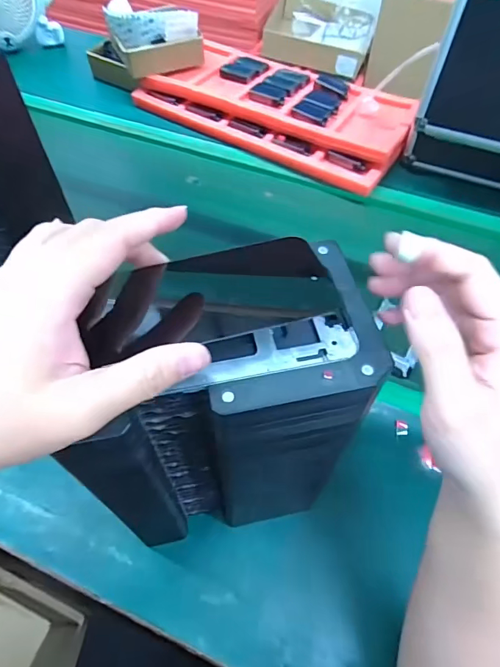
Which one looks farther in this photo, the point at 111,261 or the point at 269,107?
the point at 269,107

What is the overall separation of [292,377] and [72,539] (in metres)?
0.348

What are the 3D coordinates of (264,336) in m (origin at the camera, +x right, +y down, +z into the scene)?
(0.008, 0.002, 0.248)

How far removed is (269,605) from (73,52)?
1329 mm

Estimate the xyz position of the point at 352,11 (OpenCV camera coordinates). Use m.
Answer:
(0.420, -1.316, 1.748)

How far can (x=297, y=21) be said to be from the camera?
1790 millimetres

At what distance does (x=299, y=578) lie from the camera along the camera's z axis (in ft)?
1.436

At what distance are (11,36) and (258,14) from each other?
1045 mm

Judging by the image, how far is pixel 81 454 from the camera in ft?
0.756

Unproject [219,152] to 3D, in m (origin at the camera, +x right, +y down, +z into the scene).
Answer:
(-0.060, -0.352, 0.829)

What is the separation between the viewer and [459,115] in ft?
2.252

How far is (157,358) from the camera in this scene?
0.639 ft

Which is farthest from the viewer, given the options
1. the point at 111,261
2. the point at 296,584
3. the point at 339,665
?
the point at 296,584

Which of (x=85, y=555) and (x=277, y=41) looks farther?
(x=277, y=41)

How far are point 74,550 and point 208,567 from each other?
137 mm

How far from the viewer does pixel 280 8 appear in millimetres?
1737

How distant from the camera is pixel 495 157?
0.717 m

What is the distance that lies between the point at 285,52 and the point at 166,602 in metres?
1.787

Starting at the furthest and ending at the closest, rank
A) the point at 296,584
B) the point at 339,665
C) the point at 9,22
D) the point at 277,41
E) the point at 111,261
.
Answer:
1. the point at 277,41
2. the point at 9,22
3. the point at 296,584
4. the point at 339,665
5. the point at 111,261

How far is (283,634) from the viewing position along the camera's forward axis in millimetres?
411

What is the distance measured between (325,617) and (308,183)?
666 millimetres

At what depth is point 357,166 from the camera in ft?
2.545
